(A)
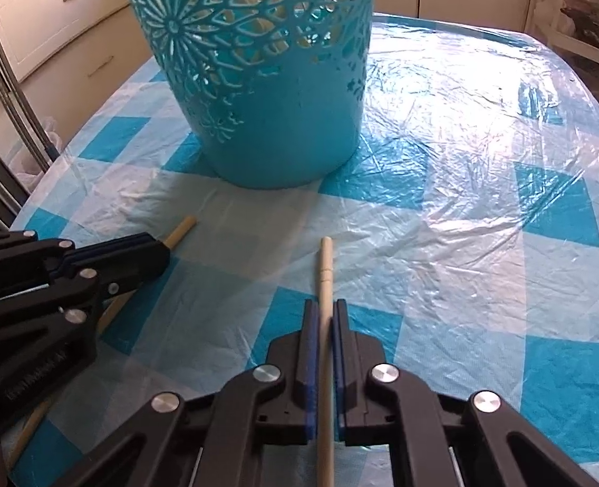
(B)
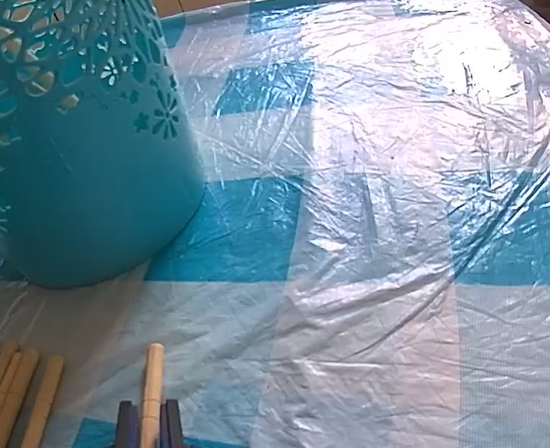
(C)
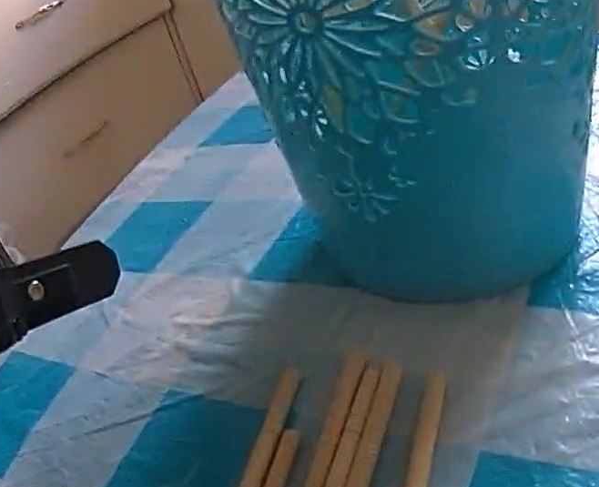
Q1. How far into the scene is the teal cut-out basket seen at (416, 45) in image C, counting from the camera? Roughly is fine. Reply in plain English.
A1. The teal cut-out basket seen at (416, 45) in image C sits 13 cm from the camera.

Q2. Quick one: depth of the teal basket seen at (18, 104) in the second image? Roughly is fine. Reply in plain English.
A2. The teal basket seen at (18, 104) in the second image appears at a camera distance of 11 cm.

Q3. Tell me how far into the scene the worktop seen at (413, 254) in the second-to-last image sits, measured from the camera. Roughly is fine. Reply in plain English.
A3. The range from the camera to the worktop seen at (413, 254) in the second-to-last image is 15 cm.

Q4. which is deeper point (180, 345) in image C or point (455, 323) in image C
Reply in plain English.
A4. Between point (455, 323) in image C and point (180, 345) in image C, the one that lies farther from the camera is point (180, 345) in image C.

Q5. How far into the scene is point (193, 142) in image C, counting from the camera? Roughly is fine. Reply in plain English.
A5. Point (193, 142) in image C has a depth from the camera of 37 cm.

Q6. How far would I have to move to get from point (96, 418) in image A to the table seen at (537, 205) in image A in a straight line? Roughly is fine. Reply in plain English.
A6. The Euclidean distance from point (96, 418) in image A to the table seen at (537, 205) in image A measures 25 cm.

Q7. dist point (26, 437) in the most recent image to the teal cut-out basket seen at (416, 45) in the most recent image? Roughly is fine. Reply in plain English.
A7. The teal cut-out basket seen at (416, 45) in the most recent image lies at a distance from point (26, 437) in the most recent image of about 19 cm.

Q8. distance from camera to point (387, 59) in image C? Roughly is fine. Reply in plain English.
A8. The image puts point (387, 59) in image C at a depth of 13 cm.

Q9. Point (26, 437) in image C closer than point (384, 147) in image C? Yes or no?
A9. no

